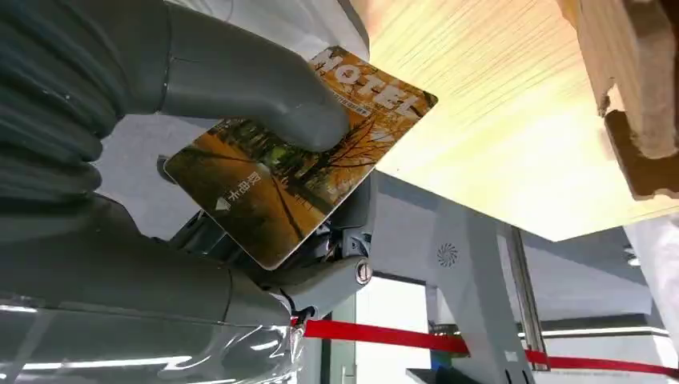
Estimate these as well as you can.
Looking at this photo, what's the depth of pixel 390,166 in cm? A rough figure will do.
28 centimeters.
